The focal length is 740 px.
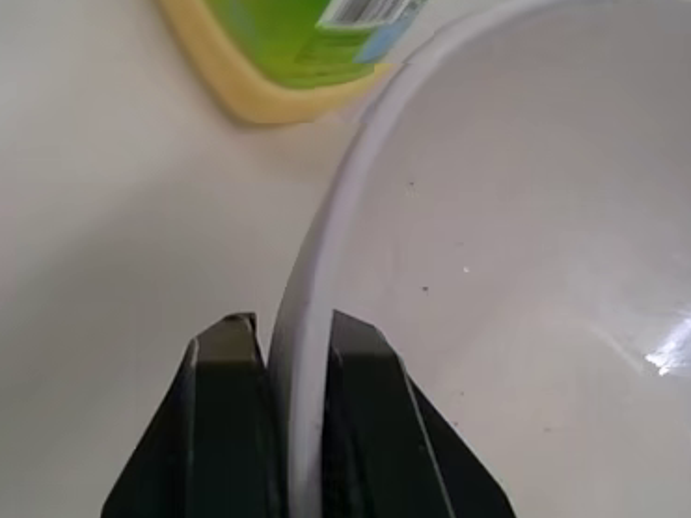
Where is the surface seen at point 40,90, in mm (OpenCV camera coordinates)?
(-98, -54, 225)

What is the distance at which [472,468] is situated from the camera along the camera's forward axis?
0.219ft

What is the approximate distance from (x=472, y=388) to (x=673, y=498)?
0.155 ft

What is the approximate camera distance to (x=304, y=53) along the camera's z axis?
226 millimetres

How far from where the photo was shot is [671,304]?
0.153 metres

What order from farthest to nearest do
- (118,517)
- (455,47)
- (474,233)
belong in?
(474,233), (455,47), (118,517)

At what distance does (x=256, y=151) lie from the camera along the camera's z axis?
0.251 m

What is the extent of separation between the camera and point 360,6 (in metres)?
0.210

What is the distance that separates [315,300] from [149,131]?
0.594 feet

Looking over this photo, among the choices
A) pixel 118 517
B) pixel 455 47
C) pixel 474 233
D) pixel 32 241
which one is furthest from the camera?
pixel 32 241

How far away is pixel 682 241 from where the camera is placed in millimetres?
150

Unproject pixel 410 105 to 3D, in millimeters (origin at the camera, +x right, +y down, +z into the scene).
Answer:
(7, -18, 87)

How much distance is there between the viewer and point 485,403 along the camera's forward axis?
13.8cm

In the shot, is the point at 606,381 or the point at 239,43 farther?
the point at 239,43

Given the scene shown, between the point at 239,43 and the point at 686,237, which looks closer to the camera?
the point at 686,237

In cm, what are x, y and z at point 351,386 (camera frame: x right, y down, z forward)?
(0.0, 1.2, 6.9)

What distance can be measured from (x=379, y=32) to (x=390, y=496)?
0.619 feet

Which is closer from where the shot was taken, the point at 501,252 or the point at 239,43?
the point at 501,252

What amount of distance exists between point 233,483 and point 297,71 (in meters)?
0.192

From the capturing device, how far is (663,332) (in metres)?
0.154

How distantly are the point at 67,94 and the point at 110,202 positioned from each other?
0.040 metres

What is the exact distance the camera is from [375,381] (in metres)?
0.071

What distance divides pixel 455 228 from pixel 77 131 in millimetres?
145
